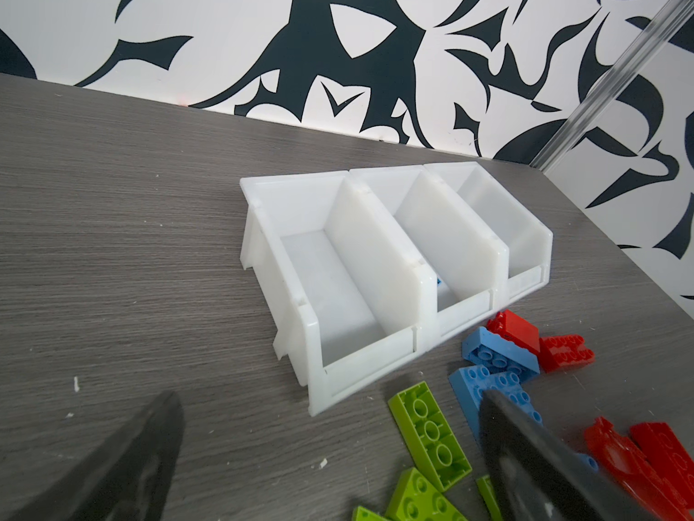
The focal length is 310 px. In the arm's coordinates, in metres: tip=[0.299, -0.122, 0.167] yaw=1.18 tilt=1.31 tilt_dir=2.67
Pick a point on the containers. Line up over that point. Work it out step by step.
Containers: pixel (376, 239)
Spot straight below the gripper: (250, 506)
Gap right in the image: about 0.080 m
Gap up in the image: about 0.182 m
Image right, in the arm's axes = (cos(yaw), sin(yaw)) = (cos(1.18), sin(1.18)) = (0.381, 0.925)
Image up, in the arm's axes = (-sin(yaw), cos(yaw)) = (-0.925, 0.381)
Move = gap right * image right + gap up * image up = 0.080 * (0.381, 0.925) + 0.182 * (-0.925, 0.381) = (-0.138, 0.143) m
Goal = tip + move = (0.299, -0.122) + (-0.138, 0.143) = (0.161, 0.021) m
Distance to move = sqrt((-0.138)^2 + 0.143^2) = 0.199 m
Lined up before the move (within 0.02 m)? 0.199 >= 0.02, so no
